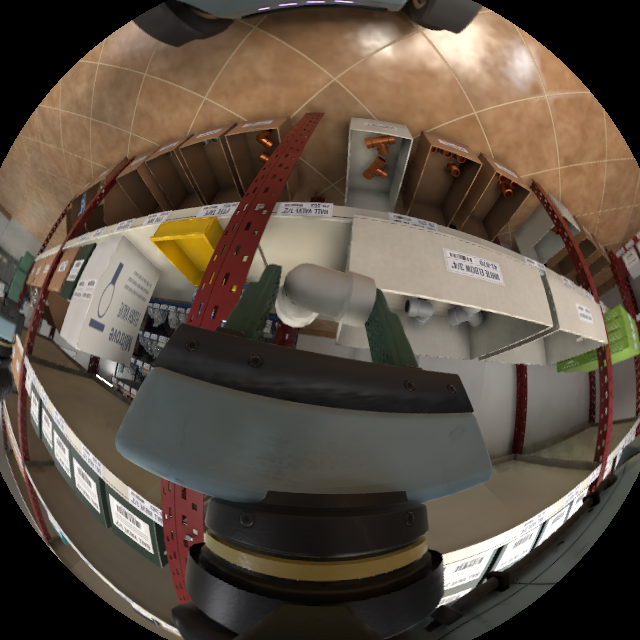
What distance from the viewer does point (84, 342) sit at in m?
0.22

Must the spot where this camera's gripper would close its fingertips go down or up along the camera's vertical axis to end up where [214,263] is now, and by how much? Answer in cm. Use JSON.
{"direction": "up", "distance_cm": 4.3}

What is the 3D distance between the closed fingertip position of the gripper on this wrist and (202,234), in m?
0.20

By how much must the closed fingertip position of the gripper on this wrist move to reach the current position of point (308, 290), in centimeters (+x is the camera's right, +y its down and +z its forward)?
(-1.0, 0.6, -2.5)

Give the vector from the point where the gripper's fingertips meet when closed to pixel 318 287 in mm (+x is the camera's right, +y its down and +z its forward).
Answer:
(-4, 4, -24)

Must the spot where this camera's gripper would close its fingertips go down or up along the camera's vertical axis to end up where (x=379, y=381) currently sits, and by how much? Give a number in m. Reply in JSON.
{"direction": "down", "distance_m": 0.043}

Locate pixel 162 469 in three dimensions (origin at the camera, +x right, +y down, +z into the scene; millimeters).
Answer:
(-33, 32, 28)

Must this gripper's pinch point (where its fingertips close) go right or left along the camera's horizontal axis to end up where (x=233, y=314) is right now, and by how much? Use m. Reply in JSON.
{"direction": "left", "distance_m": 0.042}

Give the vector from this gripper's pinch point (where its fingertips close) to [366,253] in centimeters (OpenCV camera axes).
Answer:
(4.6, -4.6, 6.0)

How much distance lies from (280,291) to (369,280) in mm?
67

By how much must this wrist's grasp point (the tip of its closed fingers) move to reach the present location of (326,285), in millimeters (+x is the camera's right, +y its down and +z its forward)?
(1, 2, -24)

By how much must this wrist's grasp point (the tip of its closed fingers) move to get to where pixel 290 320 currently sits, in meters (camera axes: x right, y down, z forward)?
(-0.025, 0.024, 0.009)

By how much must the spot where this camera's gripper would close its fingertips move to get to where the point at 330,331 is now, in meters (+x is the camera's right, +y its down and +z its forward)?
(0.118, 0.156, 2.309)

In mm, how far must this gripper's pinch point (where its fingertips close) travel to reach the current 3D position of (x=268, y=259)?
233

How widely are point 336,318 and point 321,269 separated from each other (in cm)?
3.4

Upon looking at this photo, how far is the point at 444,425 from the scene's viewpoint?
0.177 feet

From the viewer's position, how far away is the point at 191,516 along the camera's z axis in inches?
4.90

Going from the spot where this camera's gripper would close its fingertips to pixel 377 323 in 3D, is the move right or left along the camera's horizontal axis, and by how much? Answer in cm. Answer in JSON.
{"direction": "right", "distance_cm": 3.1}

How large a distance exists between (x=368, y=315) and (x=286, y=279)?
5.7 centimetres

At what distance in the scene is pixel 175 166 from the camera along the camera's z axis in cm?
60.2
